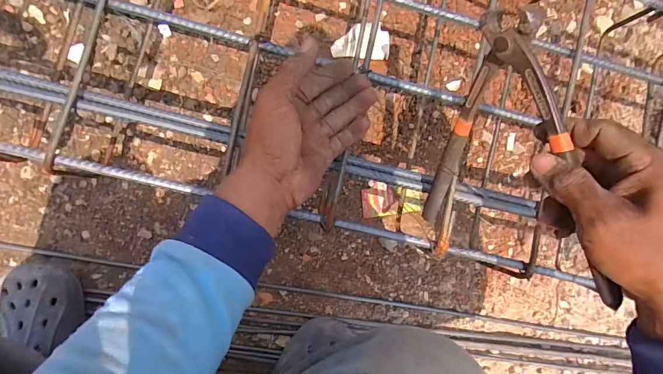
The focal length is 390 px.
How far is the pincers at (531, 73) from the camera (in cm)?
33.2
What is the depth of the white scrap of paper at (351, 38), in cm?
57.8
